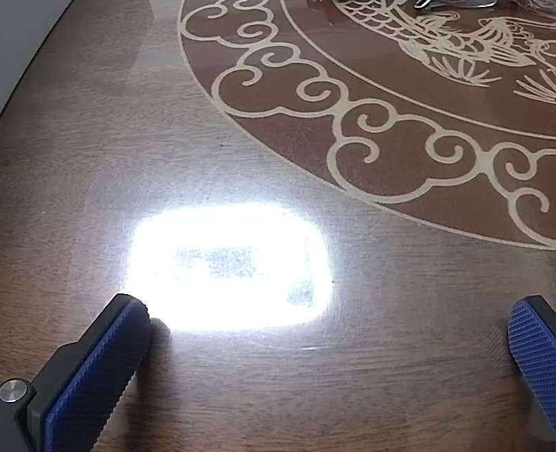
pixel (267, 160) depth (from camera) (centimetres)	15.0
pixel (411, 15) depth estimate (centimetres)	18.6
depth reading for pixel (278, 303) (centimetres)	12.4
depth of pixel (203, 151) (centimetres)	15.6
